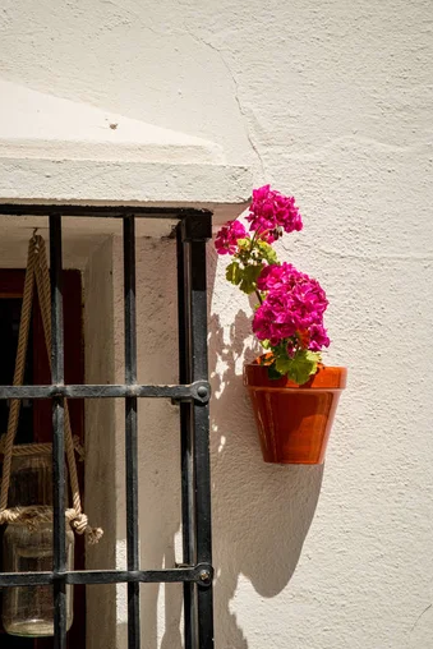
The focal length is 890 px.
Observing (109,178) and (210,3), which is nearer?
(109,178)

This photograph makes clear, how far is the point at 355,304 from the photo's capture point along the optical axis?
2.29m

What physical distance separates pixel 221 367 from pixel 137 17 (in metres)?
0.91

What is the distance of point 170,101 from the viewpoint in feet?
7.42

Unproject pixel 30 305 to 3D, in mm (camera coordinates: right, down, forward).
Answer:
(-426, -42, 2037)

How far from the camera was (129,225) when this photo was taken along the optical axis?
2.02 meters

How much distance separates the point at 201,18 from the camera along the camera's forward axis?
229 cm

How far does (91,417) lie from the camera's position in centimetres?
240

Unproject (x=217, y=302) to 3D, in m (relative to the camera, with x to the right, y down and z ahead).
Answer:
(0.00, -0.06, 2.24)

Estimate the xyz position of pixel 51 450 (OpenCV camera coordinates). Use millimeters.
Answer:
(-382, 292, 2066)

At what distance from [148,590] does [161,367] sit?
54cm

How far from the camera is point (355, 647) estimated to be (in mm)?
2187

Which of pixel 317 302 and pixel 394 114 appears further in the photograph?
pixel 394 114

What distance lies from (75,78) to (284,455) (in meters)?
1.06

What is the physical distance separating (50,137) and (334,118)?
771mm

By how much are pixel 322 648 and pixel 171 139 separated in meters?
1.27

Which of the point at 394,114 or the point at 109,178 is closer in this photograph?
the point at 109,178

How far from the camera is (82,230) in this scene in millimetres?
2200

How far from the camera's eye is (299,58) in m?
2.33

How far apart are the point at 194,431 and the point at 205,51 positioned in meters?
0.98

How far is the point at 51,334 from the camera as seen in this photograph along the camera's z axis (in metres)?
1.99
